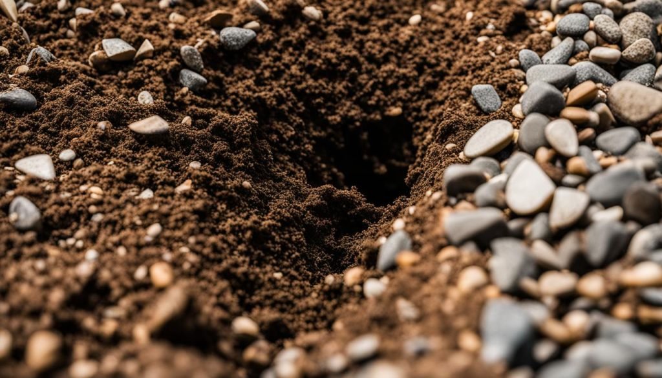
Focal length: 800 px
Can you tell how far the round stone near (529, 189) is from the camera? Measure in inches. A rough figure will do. Depth: 13 inches.
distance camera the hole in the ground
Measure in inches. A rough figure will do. That's 17 inches.
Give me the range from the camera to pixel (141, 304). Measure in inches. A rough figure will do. Roughly 12 inches.
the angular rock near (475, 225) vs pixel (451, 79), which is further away Pixel (451, 79), by depth.
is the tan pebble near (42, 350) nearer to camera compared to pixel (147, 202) Yes.
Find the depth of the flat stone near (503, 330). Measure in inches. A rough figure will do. The camera is 11 inches from the flat stone near (503, 330).
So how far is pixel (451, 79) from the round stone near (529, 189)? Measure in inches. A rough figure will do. It comes to 4 inches.
